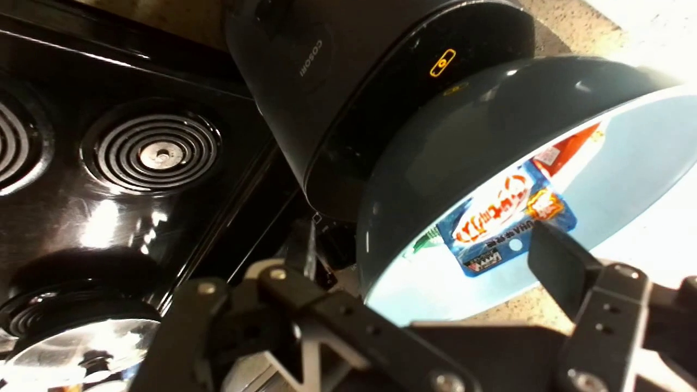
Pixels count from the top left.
- What is the distance between the camera and the surface at (151,354)?
(A) 0.04 m
(B) 0.08 m
- B
- The surface at (274,39) is less than 0.58 m from camera, true?
(A) No
(B) Yes
- B
- What's the distance between the surface at (274,39) and the surface at (377,169)?
(A) 0.38 m
(B) 1.78 m
(C) 0.82 m
(D) 0.18 m
- D
- Length of the straight line joining the surface at (320,360) and the surface at (151,354)?
(A) 0.02 m
(B) 0.01 m
(C) 0.04 m
- C
- Camera distance of the surface at (383,219)?
(A) 1.58 m
(B) 0.48 m
(C) 0.87 m
(D) 0.26 m
- D
- Which is more close to camera, the surface at (377,169) or the surface at (482,135)?
(A) the surface at (482,135)
(B) the surface at (377,169)
- A
